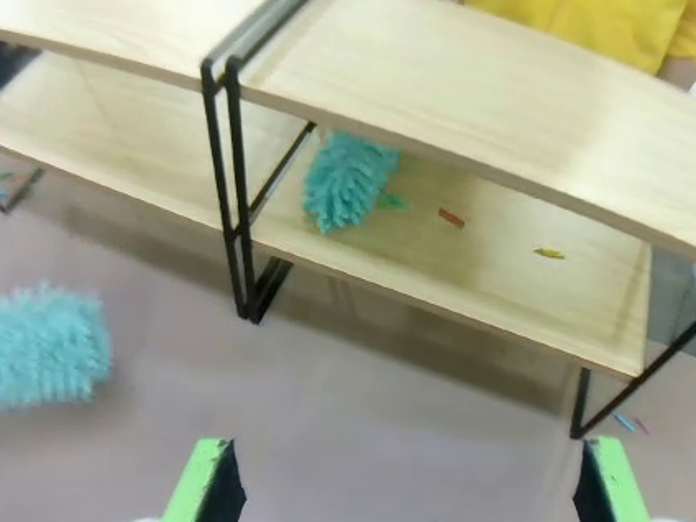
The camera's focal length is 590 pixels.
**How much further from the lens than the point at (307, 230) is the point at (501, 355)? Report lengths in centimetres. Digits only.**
11.4

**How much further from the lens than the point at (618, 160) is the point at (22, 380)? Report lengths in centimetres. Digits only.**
9.7

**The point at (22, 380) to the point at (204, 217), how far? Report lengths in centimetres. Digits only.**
23.6

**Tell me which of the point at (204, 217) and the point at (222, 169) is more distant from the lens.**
point at (204, 217)

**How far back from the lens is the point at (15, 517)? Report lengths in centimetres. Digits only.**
52.4

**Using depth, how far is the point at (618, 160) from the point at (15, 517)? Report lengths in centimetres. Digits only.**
66.7

